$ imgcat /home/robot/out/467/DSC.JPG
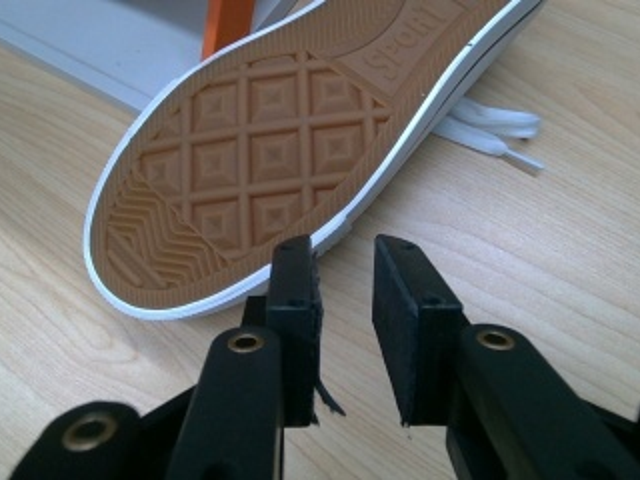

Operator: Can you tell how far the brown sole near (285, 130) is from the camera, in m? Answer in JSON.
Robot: {"result_m": 0.165}
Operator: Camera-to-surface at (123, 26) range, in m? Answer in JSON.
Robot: {"result_m": 0.246}
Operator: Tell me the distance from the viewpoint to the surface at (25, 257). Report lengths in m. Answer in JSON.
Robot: {"result_m": 0.210}
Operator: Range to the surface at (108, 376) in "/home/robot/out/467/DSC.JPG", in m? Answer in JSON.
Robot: {"result_m": 0.189}
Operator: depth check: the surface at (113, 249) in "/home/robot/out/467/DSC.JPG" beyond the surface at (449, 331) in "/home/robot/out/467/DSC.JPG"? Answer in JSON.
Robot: {"result": true}
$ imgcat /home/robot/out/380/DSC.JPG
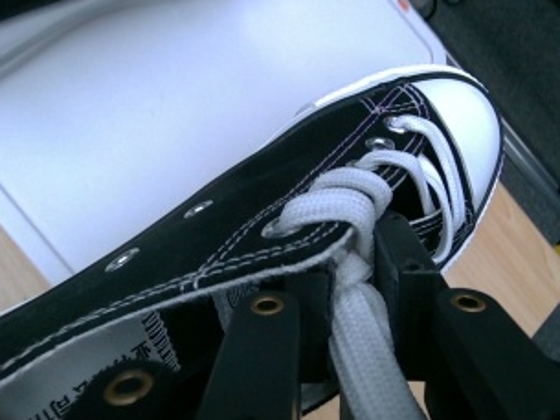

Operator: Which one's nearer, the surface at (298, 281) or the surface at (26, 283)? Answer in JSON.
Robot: {"result": "surface at (298, 281)"}
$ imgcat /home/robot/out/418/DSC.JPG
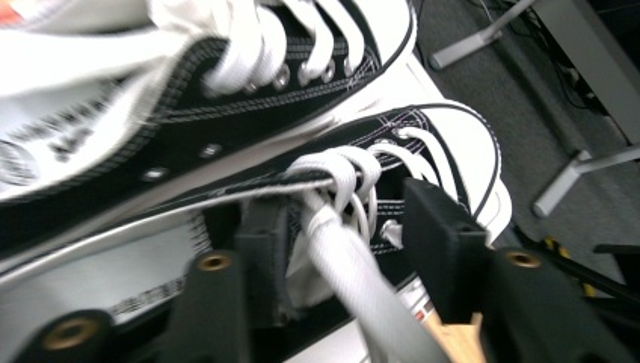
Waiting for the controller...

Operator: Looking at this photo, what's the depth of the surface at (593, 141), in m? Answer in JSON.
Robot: {"result_m": 1.695}
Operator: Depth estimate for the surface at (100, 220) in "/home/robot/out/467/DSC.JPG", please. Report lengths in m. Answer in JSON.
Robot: {"result_m": 0.176}
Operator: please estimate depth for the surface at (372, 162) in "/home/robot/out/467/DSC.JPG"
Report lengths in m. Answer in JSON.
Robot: {"result_m": 0.158}
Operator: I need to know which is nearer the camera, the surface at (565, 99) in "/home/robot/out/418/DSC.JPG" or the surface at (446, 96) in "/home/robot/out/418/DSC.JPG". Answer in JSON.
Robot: {"result": "surface at (446, 96) in \"/home/robot/out/418/DSC.JPG\""}
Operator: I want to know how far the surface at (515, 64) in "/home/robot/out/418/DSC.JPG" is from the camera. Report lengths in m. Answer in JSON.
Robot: {"result_m": 1.637}
